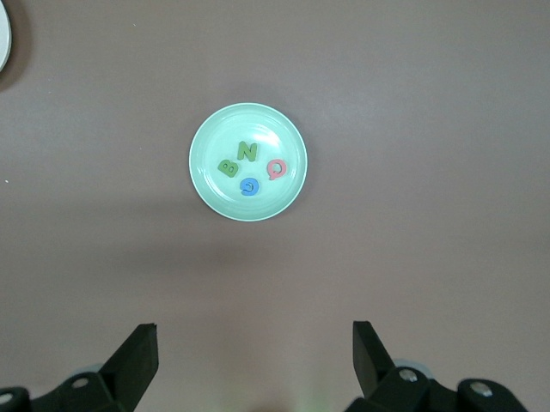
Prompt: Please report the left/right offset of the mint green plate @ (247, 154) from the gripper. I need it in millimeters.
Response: left: 37 mm

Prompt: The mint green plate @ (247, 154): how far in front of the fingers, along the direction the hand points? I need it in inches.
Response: 16.8 in

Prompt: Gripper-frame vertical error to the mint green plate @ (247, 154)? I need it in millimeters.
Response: up: 103 mm

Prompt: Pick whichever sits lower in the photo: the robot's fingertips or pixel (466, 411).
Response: pixel (466, 411)

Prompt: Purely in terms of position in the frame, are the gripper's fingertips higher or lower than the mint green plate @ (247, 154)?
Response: lower

